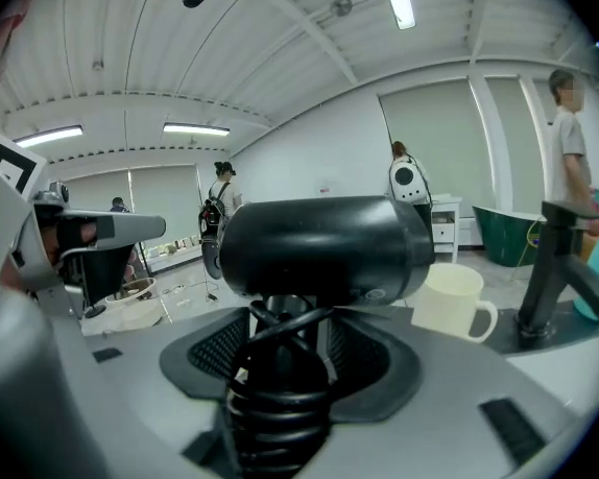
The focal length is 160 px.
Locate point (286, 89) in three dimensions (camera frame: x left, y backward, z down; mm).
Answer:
(169, -1879, -2378)

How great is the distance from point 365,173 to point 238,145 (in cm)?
329.8

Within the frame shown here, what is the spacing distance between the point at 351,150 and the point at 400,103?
1089 mm

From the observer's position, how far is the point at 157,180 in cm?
269.1

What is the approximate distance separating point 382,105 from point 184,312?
392.3 centimetres

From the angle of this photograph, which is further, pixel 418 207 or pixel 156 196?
pixel 156 196

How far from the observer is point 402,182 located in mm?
1409

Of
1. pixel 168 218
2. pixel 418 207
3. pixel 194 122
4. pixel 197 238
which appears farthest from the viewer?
pixel 197 238

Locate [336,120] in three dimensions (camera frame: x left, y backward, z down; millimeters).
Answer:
(-653, -2223, -1991)

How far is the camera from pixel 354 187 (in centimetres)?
242.8

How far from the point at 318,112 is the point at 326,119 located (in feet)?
0.715

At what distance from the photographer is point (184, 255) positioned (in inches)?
124.94

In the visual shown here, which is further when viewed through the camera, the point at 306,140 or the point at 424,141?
the point at 306,140

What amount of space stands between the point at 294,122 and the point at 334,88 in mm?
1015

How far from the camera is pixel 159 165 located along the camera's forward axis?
2.600 m

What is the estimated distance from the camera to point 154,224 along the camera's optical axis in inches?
4.84

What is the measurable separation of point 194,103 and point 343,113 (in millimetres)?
2357

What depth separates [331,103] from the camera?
215.9 centimetres

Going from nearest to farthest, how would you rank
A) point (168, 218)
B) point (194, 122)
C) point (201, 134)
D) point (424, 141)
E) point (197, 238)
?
point (424, 141) → point (194, 122) → point (201, 134) → point (168, 218) → point (197, 238)

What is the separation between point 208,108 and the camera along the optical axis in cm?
173.8

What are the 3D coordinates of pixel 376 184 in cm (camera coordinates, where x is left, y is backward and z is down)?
(-118.9, -222.0, -83.8)

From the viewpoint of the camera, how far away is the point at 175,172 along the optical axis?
300.6 centimetres

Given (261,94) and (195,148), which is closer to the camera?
(261,94)
